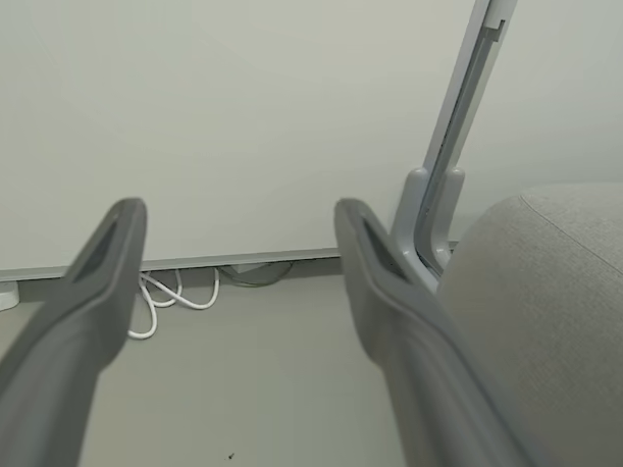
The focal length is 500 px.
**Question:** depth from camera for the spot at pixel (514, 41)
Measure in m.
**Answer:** 0.816 m

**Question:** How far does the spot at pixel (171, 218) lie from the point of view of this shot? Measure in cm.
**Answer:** 76.4 cm

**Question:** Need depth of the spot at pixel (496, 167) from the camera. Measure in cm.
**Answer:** 96.7 cm

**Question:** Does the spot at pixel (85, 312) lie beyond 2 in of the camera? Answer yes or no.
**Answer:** yes

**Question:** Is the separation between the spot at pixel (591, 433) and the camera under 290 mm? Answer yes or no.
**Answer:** no

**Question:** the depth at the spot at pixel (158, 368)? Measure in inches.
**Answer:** 28.5 in

